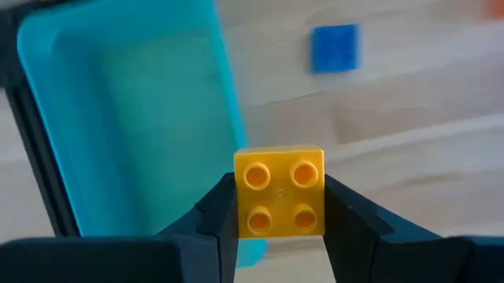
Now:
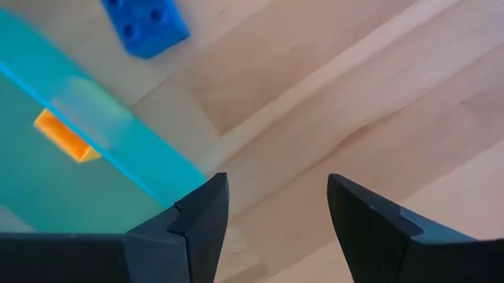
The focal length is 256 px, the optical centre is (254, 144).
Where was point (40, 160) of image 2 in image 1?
[204, 105]
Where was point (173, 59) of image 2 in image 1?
[334, 80]
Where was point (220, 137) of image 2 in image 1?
[339, 144]
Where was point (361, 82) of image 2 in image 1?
[447, 149]
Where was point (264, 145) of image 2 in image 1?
[365, 161]
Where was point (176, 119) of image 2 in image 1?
[315, 120]
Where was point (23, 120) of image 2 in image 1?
[206, 73]
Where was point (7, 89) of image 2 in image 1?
[207, 47]
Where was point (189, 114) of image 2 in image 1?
[326, 120]
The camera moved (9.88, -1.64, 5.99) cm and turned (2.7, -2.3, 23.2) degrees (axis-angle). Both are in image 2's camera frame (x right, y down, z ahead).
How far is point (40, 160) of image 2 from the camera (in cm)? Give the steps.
Same point in image 1: (204, 105)
Lens distortion: small
With the camera's turn undone = (204, 105) rotated by (-2.7, 2.3, -23.2) degrees = (206, 138)
Parallax in x = 206 - 40 = 166 px
Pixels from centre = 206 - 254 = -48 px
Depth = (focal length * move right - pixels from centre * move ahead) / parallax = (256 * 9.88 - (-48) * 5.99) / 166 = (2529.28 - (-287.52)) / 166 = 2816.8 / 166 = 17.0 cm
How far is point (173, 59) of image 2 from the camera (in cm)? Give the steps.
Same point in image 1: (334, 80)
Lens distortion: small
With the camera's turn undone = (334, 80) rotated by (-2.7, 2.3, -23.2) degrees = (315, 64)
Parallax in x = 315 - 173 = 142 px
Pixels from centre = 315 - 254 = 61 px
Depth = (focal length * move right - pixels from centre * move ahead) / parallax = (256 * 9.88 - 61 * 5.99) / 142 = (2529.28 - 365.39) / 142 = 2163.89 / 142 = 15.2 cm
